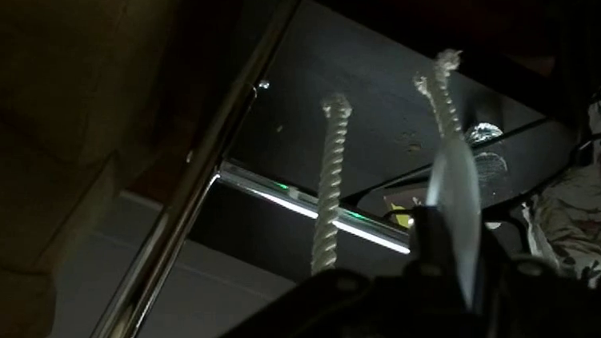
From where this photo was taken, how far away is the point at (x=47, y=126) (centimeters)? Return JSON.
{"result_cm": 97.0}
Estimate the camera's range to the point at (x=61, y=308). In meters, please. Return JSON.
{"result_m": 1.291}
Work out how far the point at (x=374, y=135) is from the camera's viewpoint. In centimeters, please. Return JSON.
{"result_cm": 87.2}
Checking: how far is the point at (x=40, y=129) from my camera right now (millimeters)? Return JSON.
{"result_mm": 979}
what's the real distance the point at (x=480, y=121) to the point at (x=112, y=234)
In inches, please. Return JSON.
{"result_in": 38.8}
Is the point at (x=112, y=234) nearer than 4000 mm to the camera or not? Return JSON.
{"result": true}
